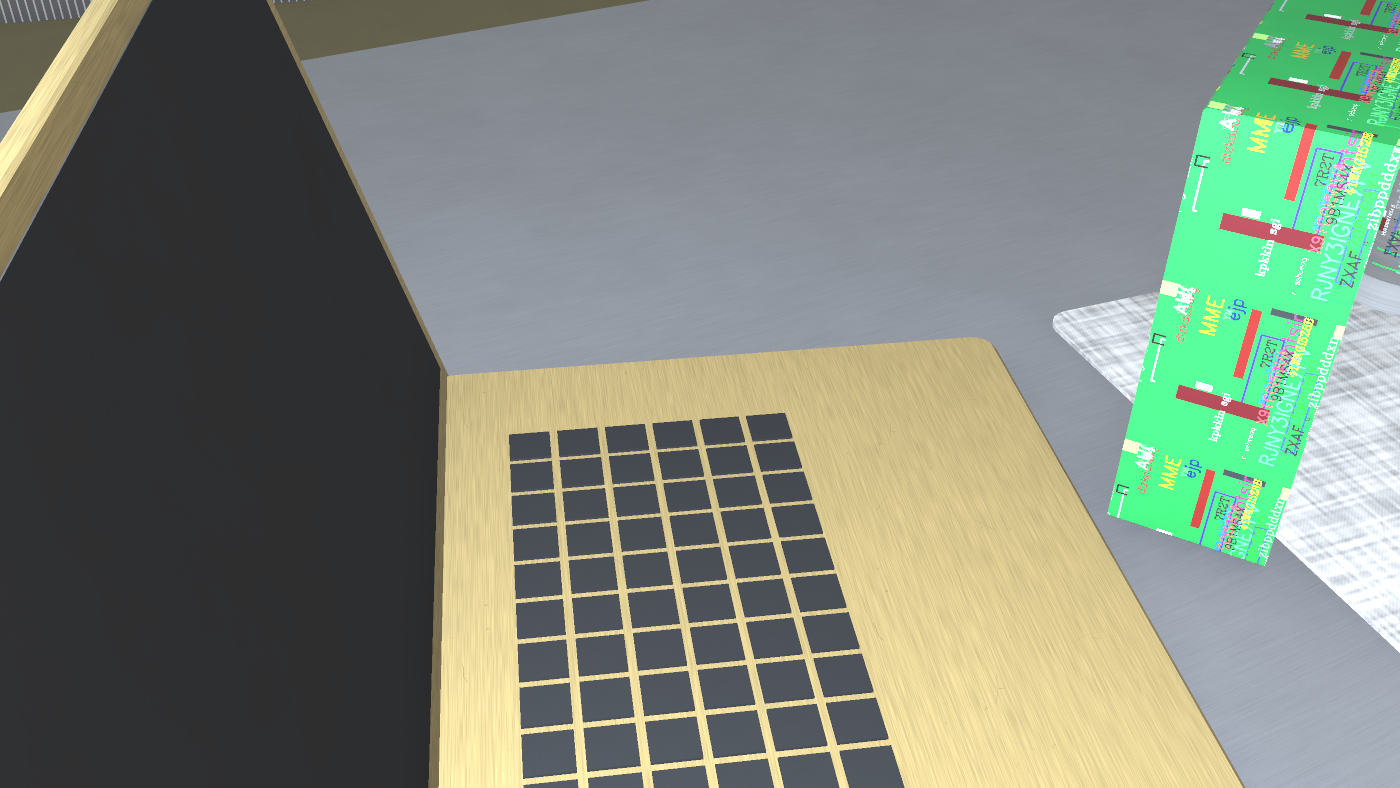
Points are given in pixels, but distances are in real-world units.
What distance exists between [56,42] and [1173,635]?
3116 mm

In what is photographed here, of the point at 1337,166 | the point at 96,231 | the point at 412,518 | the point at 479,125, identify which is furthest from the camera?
the point at 479,125

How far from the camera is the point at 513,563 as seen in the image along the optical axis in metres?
0.48

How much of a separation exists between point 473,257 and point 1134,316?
319mm

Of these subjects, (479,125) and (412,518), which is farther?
(479,125)

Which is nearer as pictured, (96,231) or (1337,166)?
(96,231)

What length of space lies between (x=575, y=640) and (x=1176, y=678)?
195mm

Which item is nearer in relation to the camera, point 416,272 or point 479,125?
point 416,272

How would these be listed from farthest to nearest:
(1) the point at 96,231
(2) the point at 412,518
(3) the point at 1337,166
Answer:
(2) the point at 412,518 → (3) the point at 1337,166 → (1) the point at 96,231

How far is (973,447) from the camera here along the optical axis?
1.749 ft

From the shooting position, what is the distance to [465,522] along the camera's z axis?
0.49 meters

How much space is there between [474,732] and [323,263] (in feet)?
0.51

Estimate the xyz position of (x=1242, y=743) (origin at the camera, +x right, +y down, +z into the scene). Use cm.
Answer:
(17.2, 11.1, 42.9)

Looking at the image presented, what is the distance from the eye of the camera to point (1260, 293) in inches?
17.33

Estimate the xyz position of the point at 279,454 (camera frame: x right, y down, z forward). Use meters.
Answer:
(-0.108, 0.016, 0.350)

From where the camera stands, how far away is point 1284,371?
0.45m

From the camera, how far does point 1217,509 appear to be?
490mm

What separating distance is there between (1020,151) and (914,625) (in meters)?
0.40

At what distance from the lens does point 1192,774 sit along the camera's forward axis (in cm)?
40.5

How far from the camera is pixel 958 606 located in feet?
1.51

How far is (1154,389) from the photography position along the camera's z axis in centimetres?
47.8

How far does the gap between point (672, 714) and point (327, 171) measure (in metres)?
0.22

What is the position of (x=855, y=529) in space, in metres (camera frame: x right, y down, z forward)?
(0.056, 0.049, 0.493)
